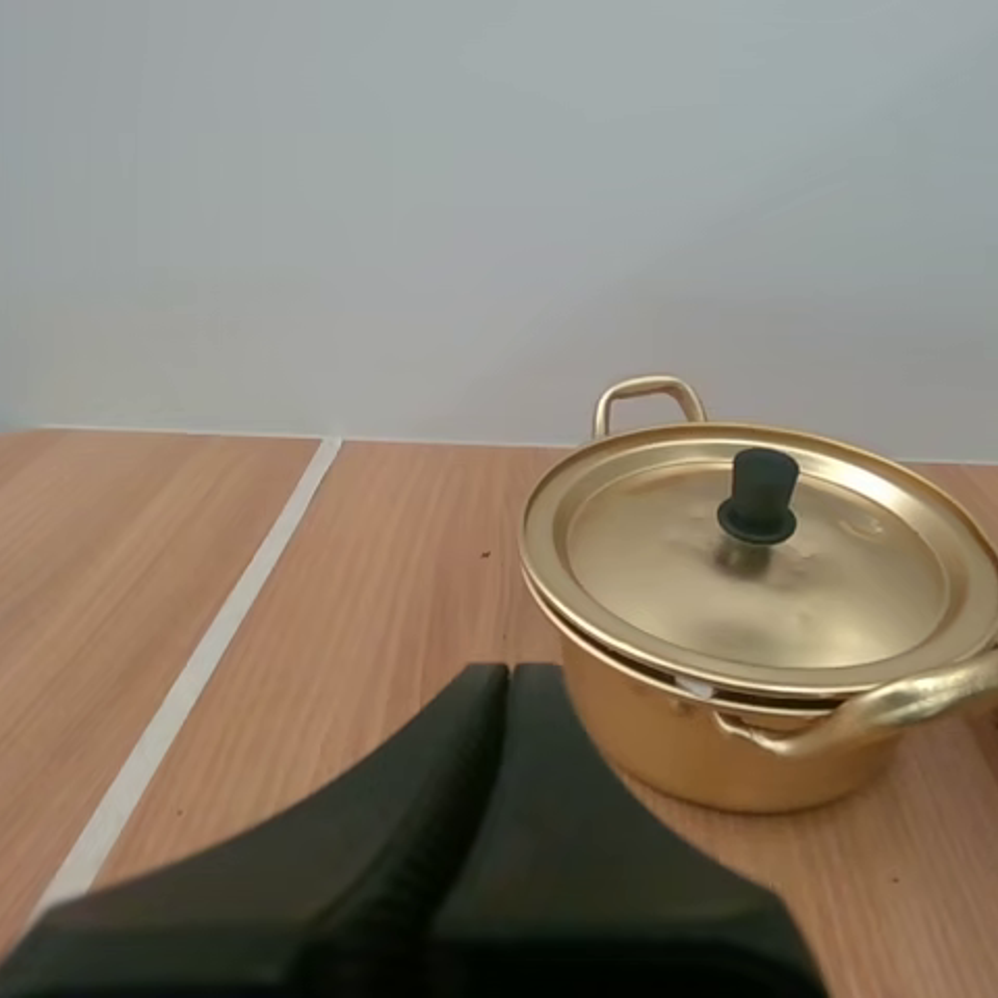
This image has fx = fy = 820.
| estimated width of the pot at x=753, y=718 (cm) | 15.5 |
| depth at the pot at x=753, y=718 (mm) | 225 |
